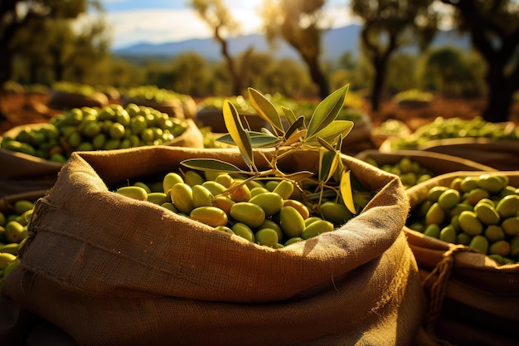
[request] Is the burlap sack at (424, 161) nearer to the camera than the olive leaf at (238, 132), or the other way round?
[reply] the olive leaf
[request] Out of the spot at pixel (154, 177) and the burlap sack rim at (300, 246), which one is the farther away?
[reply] the spot at pixel (154, 177)
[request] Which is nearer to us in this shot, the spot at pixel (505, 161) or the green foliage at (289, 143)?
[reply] the green foliage at (289, 143)
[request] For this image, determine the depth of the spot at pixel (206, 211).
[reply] about 0.538 m
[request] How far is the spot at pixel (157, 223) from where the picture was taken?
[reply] about 0.499 m
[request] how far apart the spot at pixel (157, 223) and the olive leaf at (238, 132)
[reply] about 0.107 m
